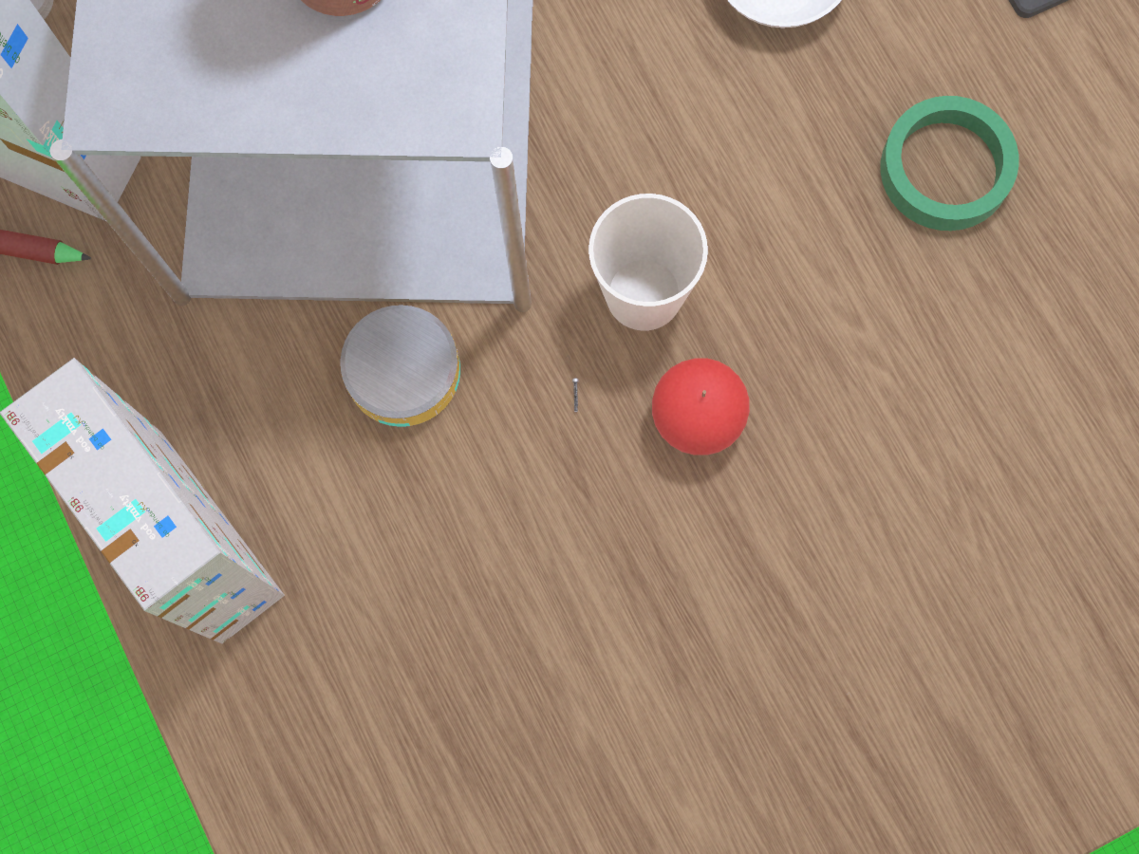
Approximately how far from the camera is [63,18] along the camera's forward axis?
1259mm

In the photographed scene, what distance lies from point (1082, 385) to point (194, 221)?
675 mm

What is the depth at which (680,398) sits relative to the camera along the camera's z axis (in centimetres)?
111.7

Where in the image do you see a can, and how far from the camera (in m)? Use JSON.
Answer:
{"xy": [401, 365], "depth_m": 1.153}

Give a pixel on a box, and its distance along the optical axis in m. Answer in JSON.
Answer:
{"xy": [140, 505], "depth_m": 0.960}

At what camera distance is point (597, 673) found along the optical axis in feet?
3.724

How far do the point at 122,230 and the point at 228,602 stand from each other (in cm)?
25.4

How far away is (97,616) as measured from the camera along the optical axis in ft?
5.786

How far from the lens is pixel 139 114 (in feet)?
3.072

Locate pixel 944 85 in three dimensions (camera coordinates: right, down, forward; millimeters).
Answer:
(290, -263, 1233)

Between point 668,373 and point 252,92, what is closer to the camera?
point 252,92

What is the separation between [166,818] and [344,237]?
0.801 m

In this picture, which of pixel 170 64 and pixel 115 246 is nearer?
pixel 170 64

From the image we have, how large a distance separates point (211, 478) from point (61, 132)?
26.6 cm

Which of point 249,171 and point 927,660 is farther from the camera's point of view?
point 249,171

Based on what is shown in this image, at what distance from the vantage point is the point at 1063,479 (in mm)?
1162

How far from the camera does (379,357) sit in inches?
45.46

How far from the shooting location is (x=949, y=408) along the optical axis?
1.175 metres

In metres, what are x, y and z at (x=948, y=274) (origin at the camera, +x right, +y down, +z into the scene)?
(0.284, -0.114, 1.199)
